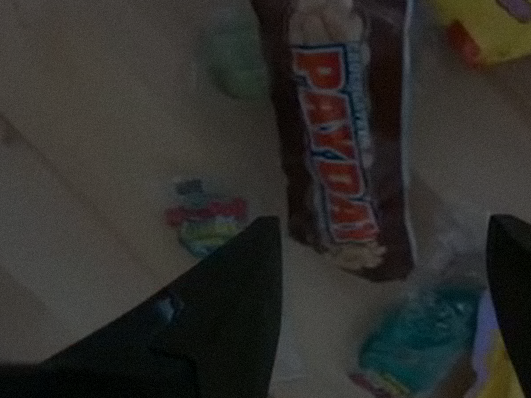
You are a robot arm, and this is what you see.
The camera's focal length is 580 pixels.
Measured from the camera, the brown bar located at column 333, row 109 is 13.4 cm away.
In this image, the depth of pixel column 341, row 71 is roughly 12.8 cm.
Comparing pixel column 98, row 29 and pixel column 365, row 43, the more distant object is pixel column 98, row 29.
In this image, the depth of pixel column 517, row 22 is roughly 14.1 cm.
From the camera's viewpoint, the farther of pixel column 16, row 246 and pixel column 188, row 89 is pixel column 16, row 246.
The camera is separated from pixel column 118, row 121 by 19.1 cm.
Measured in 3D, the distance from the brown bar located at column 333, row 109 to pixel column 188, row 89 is 6.2 cm.
